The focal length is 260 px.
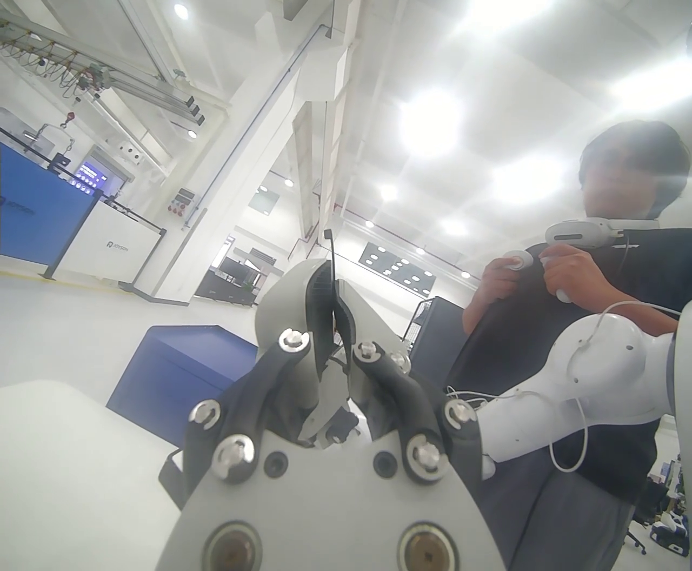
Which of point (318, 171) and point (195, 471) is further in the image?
point (318, 171)

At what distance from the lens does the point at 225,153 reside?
445.7 centimetres

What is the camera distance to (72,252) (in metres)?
2.87

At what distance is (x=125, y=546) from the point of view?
0.28m

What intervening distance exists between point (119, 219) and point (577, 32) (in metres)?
8.42

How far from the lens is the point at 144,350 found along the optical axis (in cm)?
59.3

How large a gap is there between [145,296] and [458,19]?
26.014ft

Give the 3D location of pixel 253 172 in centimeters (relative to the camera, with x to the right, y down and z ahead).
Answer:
(-167.7, -227.8, 519.6)

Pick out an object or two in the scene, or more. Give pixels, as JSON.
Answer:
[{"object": "zip tie", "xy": [332, 258]}]

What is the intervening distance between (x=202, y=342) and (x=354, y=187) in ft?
29.50

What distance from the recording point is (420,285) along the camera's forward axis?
31.030 ft

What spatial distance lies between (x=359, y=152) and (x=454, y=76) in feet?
10.02

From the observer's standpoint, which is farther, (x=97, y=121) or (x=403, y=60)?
(x=403, y=60)

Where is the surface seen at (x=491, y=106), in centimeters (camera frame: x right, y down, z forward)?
(362.4, -415.4, 576.1)

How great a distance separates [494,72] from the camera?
5.28 m

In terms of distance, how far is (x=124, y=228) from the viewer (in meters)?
3.42

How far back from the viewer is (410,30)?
5.28 m

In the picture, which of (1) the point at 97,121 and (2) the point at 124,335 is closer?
(2) the point at 124,335
